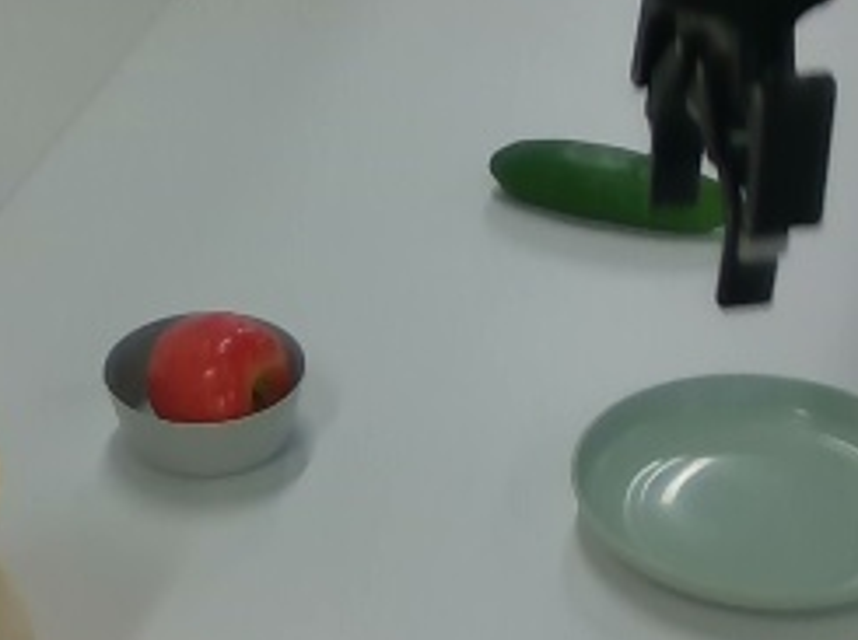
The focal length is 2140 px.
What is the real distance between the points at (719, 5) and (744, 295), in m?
0.116
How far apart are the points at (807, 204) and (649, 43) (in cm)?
13.6
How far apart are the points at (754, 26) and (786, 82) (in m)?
0.028
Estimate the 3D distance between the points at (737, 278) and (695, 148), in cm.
9.8
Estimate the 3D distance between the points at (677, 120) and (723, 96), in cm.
8.3
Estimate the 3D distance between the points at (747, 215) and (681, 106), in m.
0.115
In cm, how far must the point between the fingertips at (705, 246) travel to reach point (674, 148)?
5.0
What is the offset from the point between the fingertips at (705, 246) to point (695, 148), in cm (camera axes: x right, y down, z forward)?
0.2, -4.4, 2.3
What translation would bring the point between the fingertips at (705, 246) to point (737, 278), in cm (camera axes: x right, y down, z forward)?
-0.1, 1.8, -5.3
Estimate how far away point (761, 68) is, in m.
0.805
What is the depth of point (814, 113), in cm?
78.8
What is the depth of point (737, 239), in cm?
83.7
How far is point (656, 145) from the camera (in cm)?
91.5
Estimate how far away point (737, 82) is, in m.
0.812
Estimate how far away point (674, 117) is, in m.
0.910
